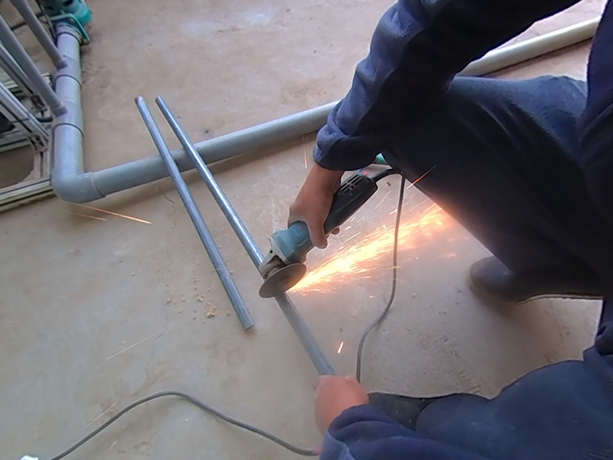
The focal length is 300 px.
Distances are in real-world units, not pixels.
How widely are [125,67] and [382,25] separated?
1.231 meters

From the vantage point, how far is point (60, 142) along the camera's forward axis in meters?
0.830

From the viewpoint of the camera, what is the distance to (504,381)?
582mm

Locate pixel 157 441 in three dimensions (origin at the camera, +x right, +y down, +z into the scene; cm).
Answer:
(-27.4, 38.7, 54.7)

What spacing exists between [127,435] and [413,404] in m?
0.523

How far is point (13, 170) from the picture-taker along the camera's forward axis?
88.9 centimetres

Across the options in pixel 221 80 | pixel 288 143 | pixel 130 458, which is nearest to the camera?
pixel 130 458

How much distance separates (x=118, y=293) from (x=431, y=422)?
0.677 m

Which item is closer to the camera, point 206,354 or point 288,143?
point 206,354

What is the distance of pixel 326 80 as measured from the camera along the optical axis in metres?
1.087

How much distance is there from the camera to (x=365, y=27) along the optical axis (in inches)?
49.90

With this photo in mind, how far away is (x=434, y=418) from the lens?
40.7 centimetres

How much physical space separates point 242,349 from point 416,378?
354 millimetres

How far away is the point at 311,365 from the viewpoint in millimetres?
610

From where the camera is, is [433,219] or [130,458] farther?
[433,219]

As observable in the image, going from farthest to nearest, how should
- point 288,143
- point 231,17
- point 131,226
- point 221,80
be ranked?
point 231,17 → point 221,80 → point 288,143 → point 131,226

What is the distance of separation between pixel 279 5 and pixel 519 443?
5.391 ft

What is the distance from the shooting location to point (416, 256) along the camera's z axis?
27.94 inches

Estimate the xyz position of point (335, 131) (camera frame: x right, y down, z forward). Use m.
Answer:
(0.041, -0.139, 0.423)

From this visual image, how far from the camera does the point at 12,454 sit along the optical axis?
0.529 m

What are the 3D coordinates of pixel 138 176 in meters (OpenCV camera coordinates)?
(-0.449, -0.144, 0.799)

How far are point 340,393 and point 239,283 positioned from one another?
34.9 cm

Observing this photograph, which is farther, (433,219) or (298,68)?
(298,68)
